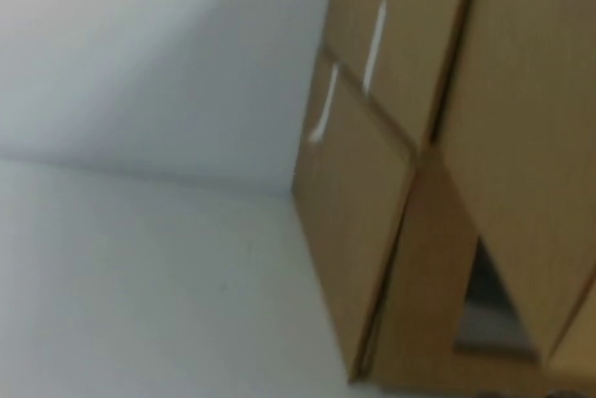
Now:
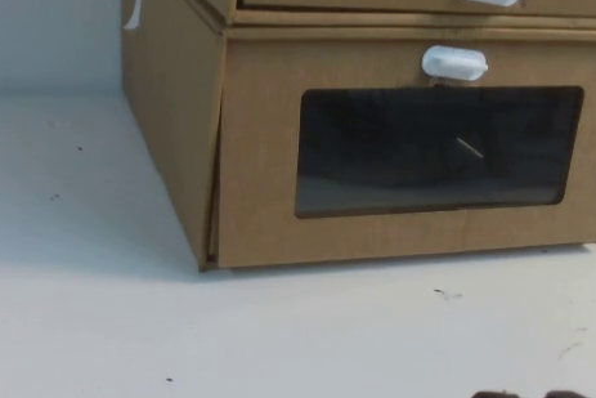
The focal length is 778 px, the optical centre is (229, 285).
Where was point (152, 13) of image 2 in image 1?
[338, 132]
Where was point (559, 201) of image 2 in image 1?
out of view
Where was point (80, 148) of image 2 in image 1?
[246, 245]
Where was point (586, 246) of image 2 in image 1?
out of view
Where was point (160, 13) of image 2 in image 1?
[346, 134]
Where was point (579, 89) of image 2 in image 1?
out of view
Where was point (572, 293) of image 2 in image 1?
out of view
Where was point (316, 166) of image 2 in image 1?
[483, 301]
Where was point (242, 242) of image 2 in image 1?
[397, 362]
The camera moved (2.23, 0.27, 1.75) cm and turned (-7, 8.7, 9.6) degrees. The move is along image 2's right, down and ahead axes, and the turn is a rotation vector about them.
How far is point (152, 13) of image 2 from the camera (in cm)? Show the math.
Match in image 1: (338, 132)
Lens distortion: small
With the camera's turn undone = (338, 132) rotated by (7, -8.7, -9.6) degrees = (185, 25)
Disparity in x = 185 - 152 = 33 px
Pixels from centre = 185 - 229 = -44 px
Depth = (focal length × move right - pixels from centre × move ahead) / disparity = (778 × 2.23 - (-44) × 1.75) / 33 = (1734.94 - (-77)) / 33 = 1811.94 / 33 = 54.9 cm
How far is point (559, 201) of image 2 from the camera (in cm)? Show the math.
Match in image 1: out of view, so can't triangulate
Estimated depth ≈ 49.2 cm
